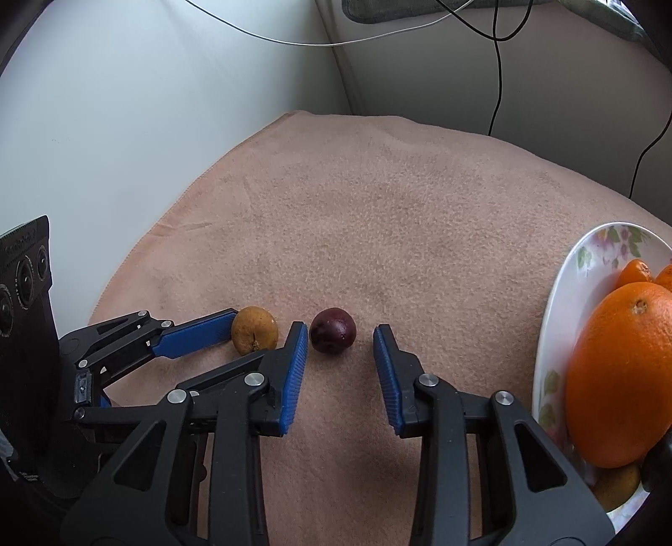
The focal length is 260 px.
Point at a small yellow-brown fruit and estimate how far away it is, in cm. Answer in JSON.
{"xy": [255, 326], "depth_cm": 12.6}
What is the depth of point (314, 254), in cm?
16.9
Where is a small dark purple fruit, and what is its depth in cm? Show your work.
Position in the image: (332, 329)
Edge pixels: (311, 341), (354, 320)
Size in pixels = √((354 − 311)² + (341 − 320)²) = 48 px
Physical size ≈ 2.3 cm
Distance = focal length × physical size ÷ size in pixels = 260 × 2.3 ÷ 48 = 12.5 cm
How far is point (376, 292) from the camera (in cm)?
14.2
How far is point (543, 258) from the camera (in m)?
0.119
